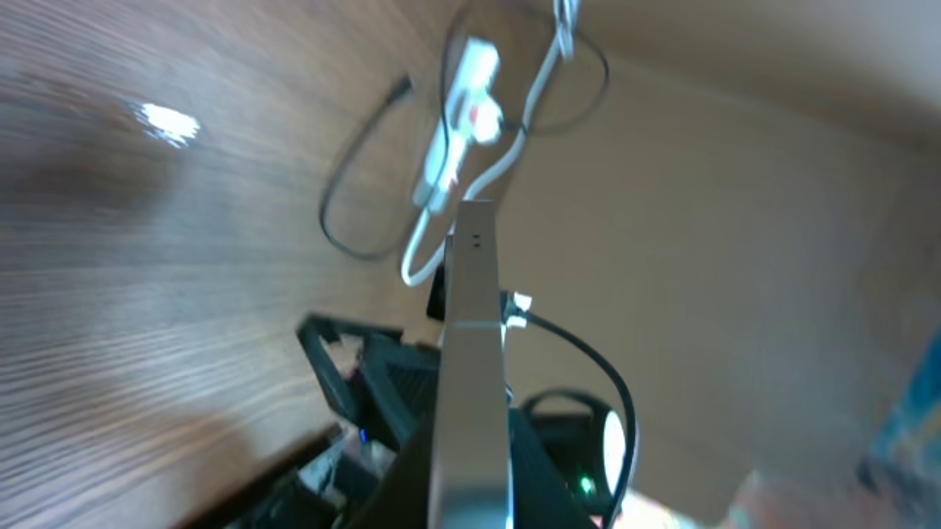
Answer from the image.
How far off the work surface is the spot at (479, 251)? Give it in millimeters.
212 mm

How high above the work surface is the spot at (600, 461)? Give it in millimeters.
286 mm

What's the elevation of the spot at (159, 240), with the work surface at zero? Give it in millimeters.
0 mm

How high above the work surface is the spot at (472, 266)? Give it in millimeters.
213 mm

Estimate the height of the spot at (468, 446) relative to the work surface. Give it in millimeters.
232 mm

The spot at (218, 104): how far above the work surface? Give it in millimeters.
0 mm

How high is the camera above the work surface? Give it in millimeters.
238 mm

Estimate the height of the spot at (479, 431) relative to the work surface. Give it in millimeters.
232 mm

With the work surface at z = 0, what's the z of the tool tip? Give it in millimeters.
227 mm

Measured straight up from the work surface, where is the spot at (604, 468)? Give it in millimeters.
290 mm

